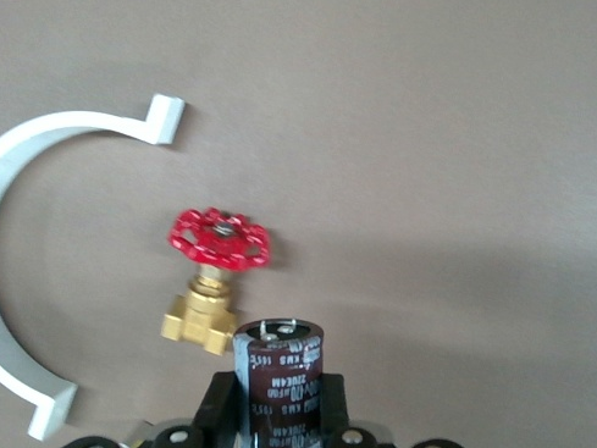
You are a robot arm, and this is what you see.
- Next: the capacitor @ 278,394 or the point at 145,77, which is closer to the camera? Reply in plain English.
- The capacitor @ 278,394 is the nearer one.
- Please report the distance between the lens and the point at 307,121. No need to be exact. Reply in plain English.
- Looks like 26 centimeters.
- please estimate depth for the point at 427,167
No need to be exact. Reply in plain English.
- The point at 427,167 sits about 26 centimeters away.
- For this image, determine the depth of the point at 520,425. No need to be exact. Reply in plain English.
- 26 centimeters.
